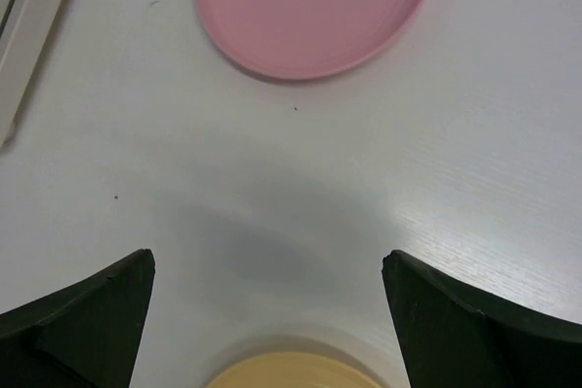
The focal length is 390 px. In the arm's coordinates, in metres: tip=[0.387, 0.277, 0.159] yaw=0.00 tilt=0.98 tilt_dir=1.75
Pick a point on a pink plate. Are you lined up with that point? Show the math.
Pink plate: pixel (290, 20)
Where the gripper would land if it went straight down: (322, 249)
Offset right in the image ~ -0.023 m
Offset up in the image ~ 0.195 m
Image right, in the arm's axes = (cos(yaw), sin(yaw)) = (cos(0.00), sin(0.00)) = (1.000, 0.000)
Image up, in the arm's axes = (-sin(yaw), cos(yaw)) = (0.000, 1.000)
Move = offset right * image right + offset up * image up = -0.023 * (1.000, 0.000) + 0.195 * (0.000, 1.000) = (-0.023, 0.195) m
New position = tip + move = (0.387, 0.277) + (-0.023, 0.195) = (0.364, 0.472) m
Distance to move = sqrt((-0.023)**2 + 0.195**2) = 0.196 m
Lined up (within 0.02 m)? 0.196 >= 0.02, so no
